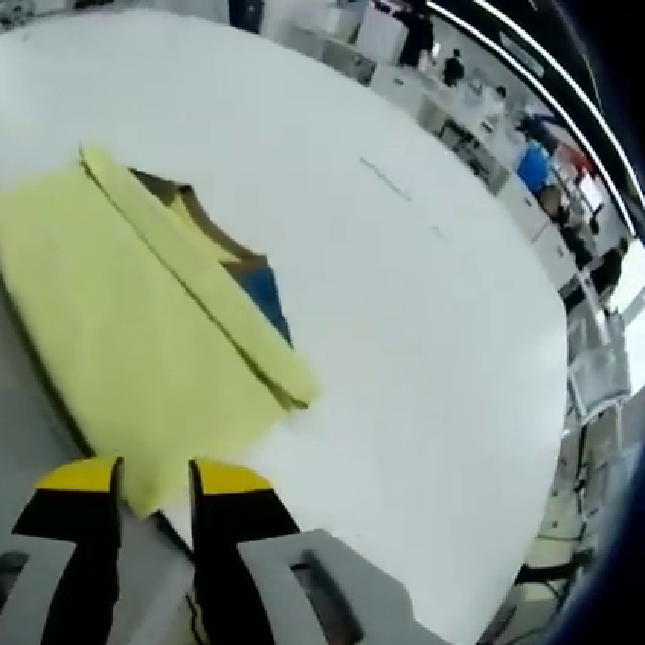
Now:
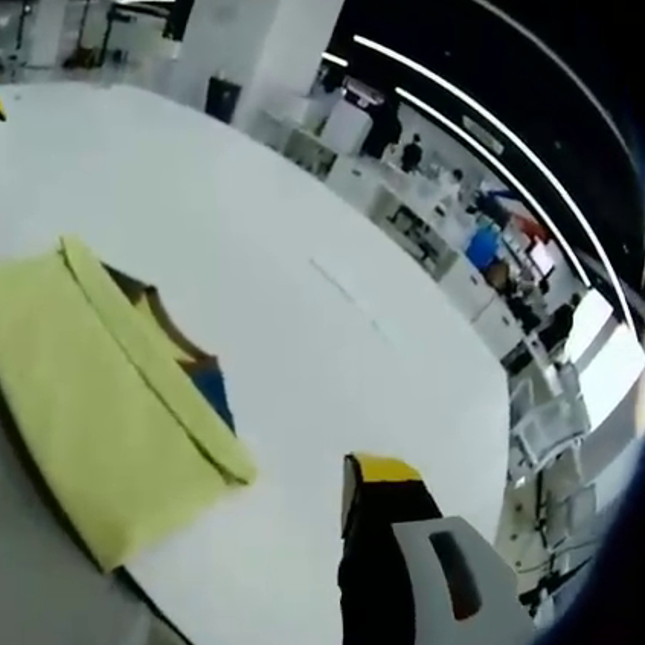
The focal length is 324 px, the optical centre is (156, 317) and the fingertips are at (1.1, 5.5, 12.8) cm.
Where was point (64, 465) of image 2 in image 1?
[96, 400]
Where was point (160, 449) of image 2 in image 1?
[206, 369]
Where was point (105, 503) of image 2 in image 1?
[141, 437]
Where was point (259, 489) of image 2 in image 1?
[323, 410]
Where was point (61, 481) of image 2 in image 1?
[93, 419]
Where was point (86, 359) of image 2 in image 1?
[115, 270]
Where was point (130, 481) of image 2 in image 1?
[170, 408]
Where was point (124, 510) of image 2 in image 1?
[165, 445]
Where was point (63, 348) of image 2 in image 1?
[89, 261]
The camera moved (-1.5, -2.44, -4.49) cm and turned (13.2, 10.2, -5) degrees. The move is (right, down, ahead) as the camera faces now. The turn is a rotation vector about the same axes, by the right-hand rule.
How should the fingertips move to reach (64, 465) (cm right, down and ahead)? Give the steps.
Match in image 1: (96, 400)
Lens distortion: too large to triangulate
Estimated depth ~ 24.8 cm
Right of the camera ~ -7.8 cm
Down from the camera ~ 12.6 cm
From the fingertips = (right, down, depth) - fingertips = (-7.8, 12.6, 24.8) - (1.1, 5.5, 12.8) = (-8.9, 7.1, 12.0) cm
Between the fingers? no
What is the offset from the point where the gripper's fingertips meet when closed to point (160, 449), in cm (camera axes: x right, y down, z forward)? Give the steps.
Match in image 1: (206, 369)
Lens distortion: small
Corrected for the turn = (206, 369) rotated by (-13.2, -10.2, 5) degrees = (141, 451)
Parallax in x = 141 - 160 = -19 px
Pixels from centre = 141 - 156 = -15 px
Depth = (focal length * move right - pixels from centre * move ahead) / parallax = (324 * (-1.5) - (-15) * (-4.49)) / (-19) = (-486 - 67.35) / (-19) = -553.35 / (-19) = 29.1 cm
Right of the camera ~ 0.4 cm
Down from the camera ~ 12.5 cm
From the fingertips = (right, down, depth) - fingertips = (0.4, 12.5, 29.1) - (1.1, 5.5, 12.8) = (-0.7, 7.0, 16.3) cm
Between the fingers? no
